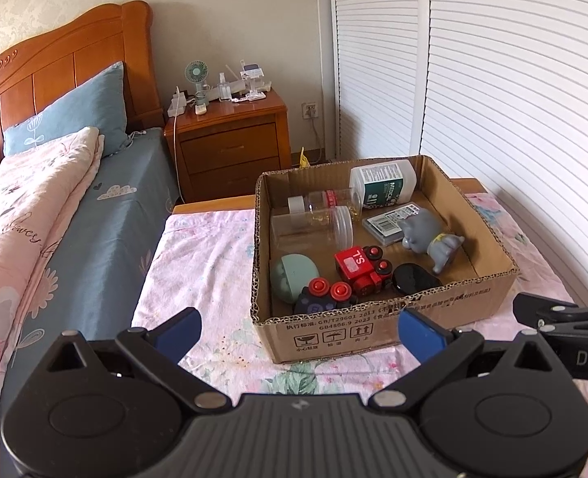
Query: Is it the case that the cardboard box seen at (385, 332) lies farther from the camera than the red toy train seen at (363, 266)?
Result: Nope
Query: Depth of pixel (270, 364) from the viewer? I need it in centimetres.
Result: Pixel (270, 364) sits about 27.7 centimetres away.
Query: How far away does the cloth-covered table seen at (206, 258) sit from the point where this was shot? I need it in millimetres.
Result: Depth: 397 millimetres.
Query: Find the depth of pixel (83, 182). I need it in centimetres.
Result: Roughly 77.3 centimetres.
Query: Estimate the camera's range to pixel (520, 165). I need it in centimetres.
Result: Somewhere near 45.5 centimetres.
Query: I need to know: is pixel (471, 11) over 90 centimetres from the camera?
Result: Nope
